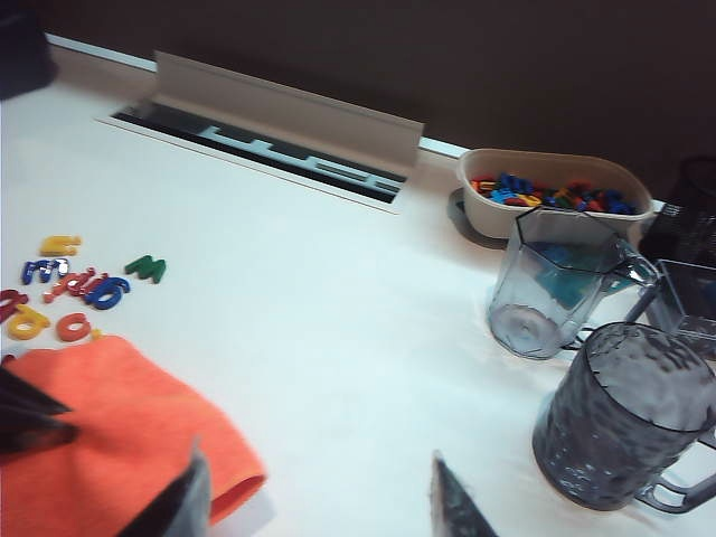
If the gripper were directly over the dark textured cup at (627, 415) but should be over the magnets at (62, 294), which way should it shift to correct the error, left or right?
left

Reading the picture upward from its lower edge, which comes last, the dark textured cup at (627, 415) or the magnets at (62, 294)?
the magnets

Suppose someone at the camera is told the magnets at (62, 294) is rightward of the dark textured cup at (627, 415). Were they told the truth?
no

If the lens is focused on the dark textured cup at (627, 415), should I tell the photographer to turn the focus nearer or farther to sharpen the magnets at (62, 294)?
farther

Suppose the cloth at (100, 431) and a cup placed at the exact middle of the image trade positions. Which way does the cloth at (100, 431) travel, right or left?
right

